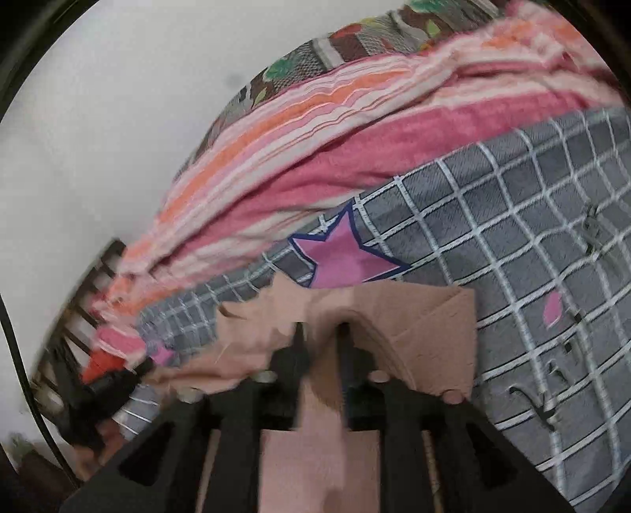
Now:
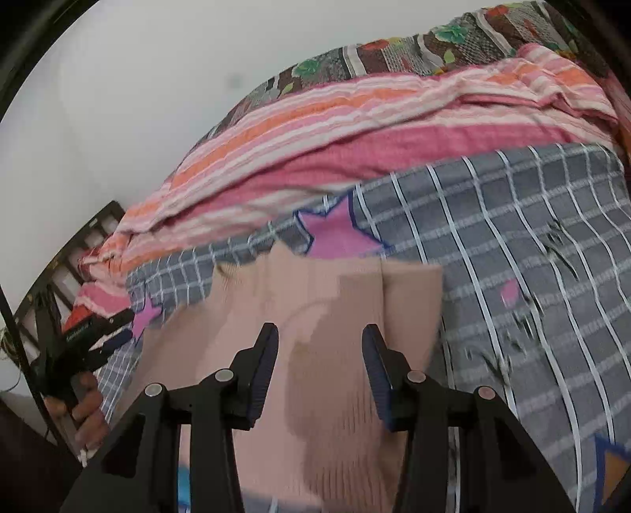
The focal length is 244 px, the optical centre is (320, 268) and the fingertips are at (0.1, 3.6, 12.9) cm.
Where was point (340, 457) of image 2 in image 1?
out of view
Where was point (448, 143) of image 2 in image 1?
[455, 129]
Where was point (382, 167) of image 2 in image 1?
[381, 169]
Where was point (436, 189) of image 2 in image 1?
[451, 187]
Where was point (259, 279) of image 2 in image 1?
[264, 317]
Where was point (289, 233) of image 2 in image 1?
[286, 262]
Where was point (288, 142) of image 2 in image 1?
[270, 156]
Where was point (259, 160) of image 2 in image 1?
[242, 182]
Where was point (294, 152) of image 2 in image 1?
[279, 168]
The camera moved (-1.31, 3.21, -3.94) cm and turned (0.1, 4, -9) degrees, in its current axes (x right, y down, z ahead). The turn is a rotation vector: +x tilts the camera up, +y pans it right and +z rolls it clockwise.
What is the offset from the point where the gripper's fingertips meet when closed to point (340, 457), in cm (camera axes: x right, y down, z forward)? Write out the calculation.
Match in image 1: out of view, so can't triangulate
Depth by eye ≈ 12.3 cm
Right of the camera ≈ 1.4 cm
Down from the camera ≈ 12.3 cm
From the fingertips = (right, down, depth) - fingertips = (1.4, 12.3, 12.3) - (0.1, 3.6, 12.9) = (1.3, 8.7, -0.6) cm
Between the fingers? no
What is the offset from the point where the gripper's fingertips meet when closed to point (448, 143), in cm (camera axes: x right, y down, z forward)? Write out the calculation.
Match in image 1: (455, 129)
Lens distortion: too large to triangulate
Depth by eye ≈ 21.9 cm
Right of the camera ≈ 14.4 cm
Down from the camera ≈ -14.0 cm
From the fingertips = (right, down, depth) - fingertips = (14.4, -14.0, 21.9) - (0.1, 3.6, 12.9) = (14.3, -17.6, 9.0) cm
Between the fingers? no
